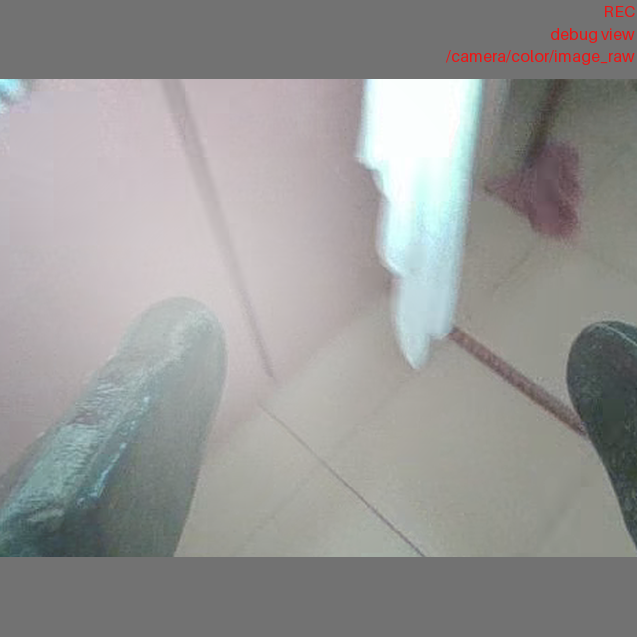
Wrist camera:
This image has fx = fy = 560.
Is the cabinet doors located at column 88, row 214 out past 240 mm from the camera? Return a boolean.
true
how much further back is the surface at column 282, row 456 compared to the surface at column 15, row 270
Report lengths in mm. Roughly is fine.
416 mm
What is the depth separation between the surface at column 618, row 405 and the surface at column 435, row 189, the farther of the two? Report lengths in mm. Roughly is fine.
488 mm
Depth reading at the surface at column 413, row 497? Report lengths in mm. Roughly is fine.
787 mm
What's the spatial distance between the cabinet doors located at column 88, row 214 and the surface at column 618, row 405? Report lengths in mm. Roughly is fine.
415 mm
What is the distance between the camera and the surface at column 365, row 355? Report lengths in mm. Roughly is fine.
890 mm
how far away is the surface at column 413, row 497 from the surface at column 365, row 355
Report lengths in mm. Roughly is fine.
229 mm
